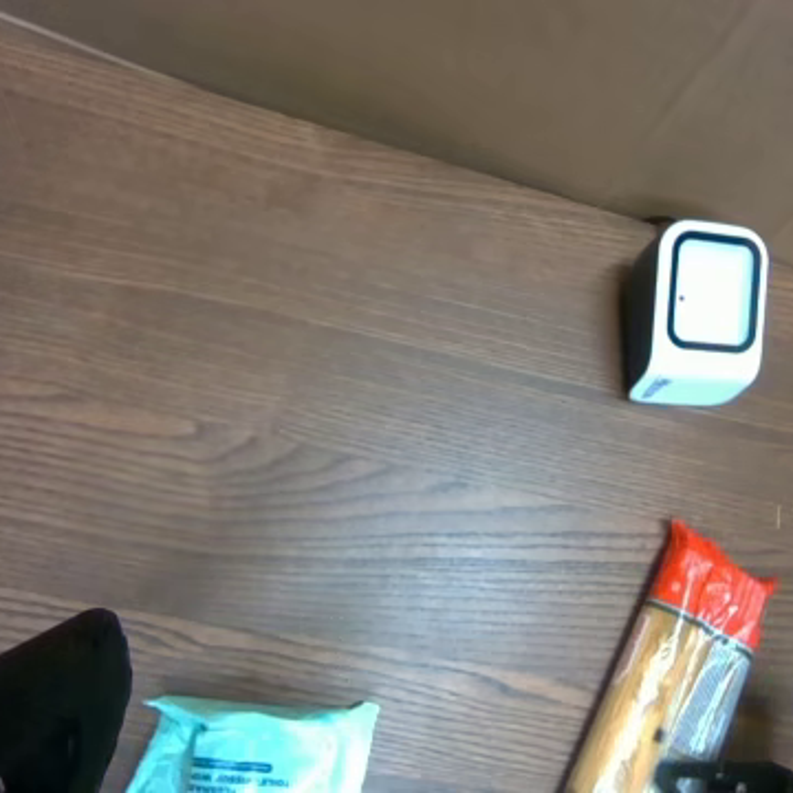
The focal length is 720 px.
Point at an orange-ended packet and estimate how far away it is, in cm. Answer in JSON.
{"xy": [664, 712], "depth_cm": 49.7}
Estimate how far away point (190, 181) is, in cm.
52.5
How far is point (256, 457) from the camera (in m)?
0.480
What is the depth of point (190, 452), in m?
0.470
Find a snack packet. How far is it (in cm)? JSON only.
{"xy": [230, 747], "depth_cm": 40.5}
